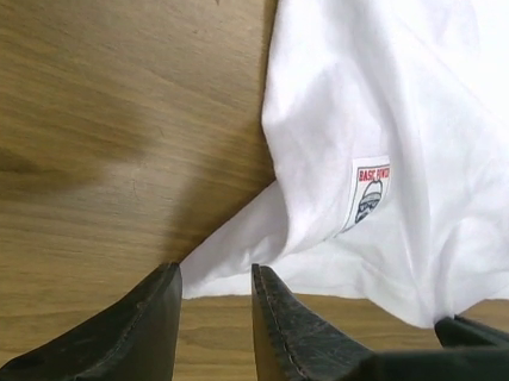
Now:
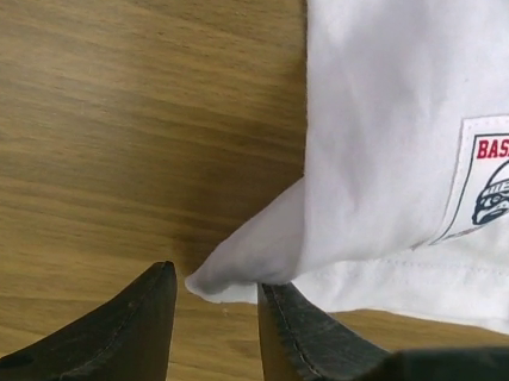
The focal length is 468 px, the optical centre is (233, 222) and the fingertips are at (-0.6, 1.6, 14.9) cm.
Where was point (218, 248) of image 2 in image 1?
[195, 252]
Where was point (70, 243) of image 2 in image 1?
[69, 259]
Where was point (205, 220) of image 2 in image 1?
[180, 233]
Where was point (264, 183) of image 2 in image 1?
[223, 203]
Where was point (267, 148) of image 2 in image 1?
[228, 177]
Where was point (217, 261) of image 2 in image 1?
[201, 260]
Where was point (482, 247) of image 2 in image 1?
[346, 240]
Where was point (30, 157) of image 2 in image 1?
[55, 186]
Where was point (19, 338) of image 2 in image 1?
out of view
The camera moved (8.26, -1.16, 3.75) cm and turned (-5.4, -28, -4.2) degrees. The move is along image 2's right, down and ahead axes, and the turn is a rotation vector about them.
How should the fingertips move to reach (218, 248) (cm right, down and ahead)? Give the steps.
Same point in image 1: (195, 252)
Lens distortion: small
Without the rotation = (195, 252) rotated by (5.4, 28, 4.2) degrees = (434, 214)
Disparity in x = 434 - 218 = 216 px
Pixels from centre = 434 - 233 = 201 px
Depth = (focal length * move right - pixels from centre * move ahead) / disparity = (468 * 8.26 - 201 * 3.75) / 216 = (3865.68 - 753.75) / 216 = 3111.93 / 216 = 14.4 cm
Right of the camera = (x - centre x) * depth / focal length = (218 - 233) * 14.4 / 468 = -0.5 cm
Down from the camera = (y - centre y) * depth / focal length = (248 - 222) * 14.4 / 468 = 0.8 cm
From the fingertips = (right, down, depth) - fingertips = (-0.5, 0.8, 14.4) - (-0.6, 1.6, 14.9) = (0.1, -0.8, -0.5) cm
Between the fingers? yes
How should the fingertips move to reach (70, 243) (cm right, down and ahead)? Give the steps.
Same point in image 1: (69, 259)
Lens distortion: small
Without the rotation = (69, 259) rotated by (5.4, 28, 4.2) degrees = (304, 210)
Disparity in x = 304 - 70 = 234 px
Pixels from centre = 304 - 233 = 71 px
Depth = (focal length * move right - pixels from centre * move ahead) / disparity = (468 * 8.26 - 71 * 3.75) / 234 = (3865.68 - 266.25) / 234 = 3599.43 / 234 = 15.4 cm
Right of the camera = (x - centre x) * depth / focal length = (70 - 233) * 15.4 / 468 = -5.4 cm
Down from the camera = (y - centre y) * depth / focal length = (243 - 222) * 15.4 / 468 = 0.7 cm
From the fingertips = (right, down, depth) - fingertips = (-5.4, 0.7, 15.4) - (-0.6, 1.6, 14.9) = (-4.8, -0.9, 0.5) cm
Between the fingers? maybe
